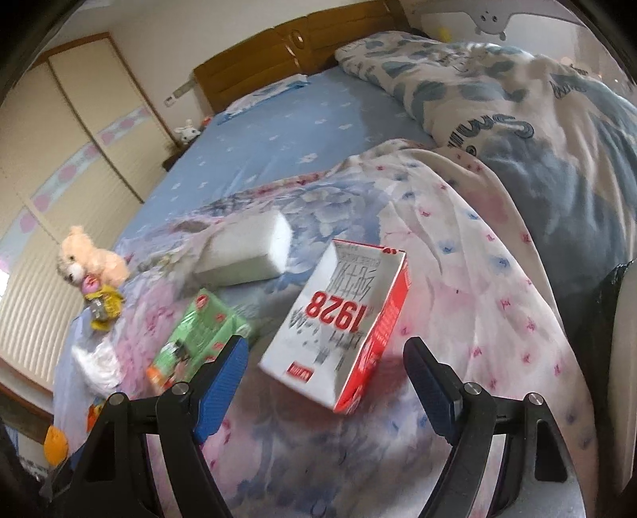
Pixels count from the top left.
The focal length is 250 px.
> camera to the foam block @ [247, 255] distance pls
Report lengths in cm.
17.4
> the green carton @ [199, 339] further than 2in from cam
Yes.
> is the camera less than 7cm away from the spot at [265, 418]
No.
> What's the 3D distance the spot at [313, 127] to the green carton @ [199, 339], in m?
0.666
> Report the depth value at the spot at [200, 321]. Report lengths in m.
0.151
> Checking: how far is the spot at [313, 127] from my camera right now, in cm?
61.8
